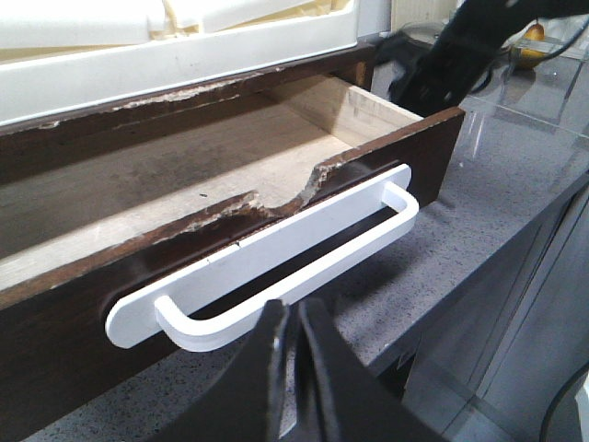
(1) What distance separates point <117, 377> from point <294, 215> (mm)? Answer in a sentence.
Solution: Point <117, 377> and point <294, 215> sit about 117 mm from each other.
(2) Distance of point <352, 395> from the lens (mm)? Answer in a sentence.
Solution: From the lens, point <352, 395> is about 68 mm away.
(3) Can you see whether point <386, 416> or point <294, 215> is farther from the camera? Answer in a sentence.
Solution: Comparing point <294, 215> and point <386, 416>, the more distant object is point <294, 215>.
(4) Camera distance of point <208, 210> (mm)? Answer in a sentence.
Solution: Point <208, 210> sits 212 mm from the camera.
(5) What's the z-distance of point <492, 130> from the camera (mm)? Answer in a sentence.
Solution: Relative to the camera, point <492, 130> sits at a depth of 729 mm.
